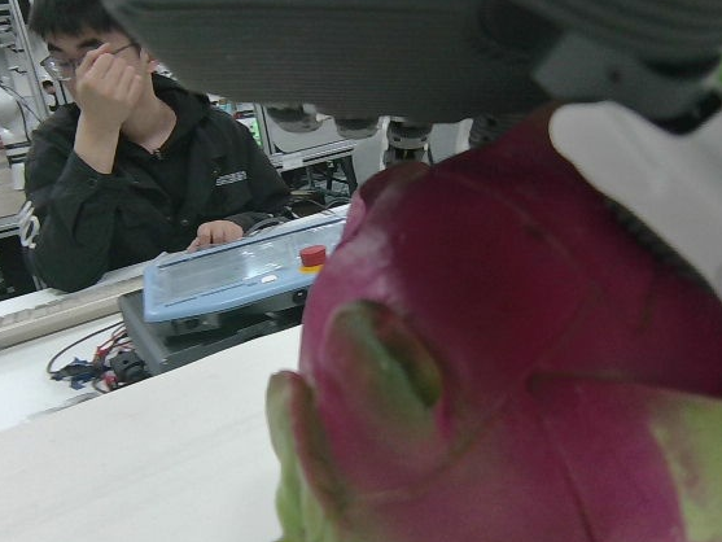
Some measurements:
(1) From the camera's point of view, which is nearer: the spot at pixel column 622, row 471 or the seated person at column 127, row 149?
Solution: spot at pixel column 622, row 471
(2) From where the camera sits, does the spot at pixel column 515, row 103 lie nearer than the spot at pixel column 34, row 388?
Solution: yes
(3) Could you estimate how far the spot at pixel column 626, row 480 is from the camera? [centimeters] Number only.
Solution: 9.1
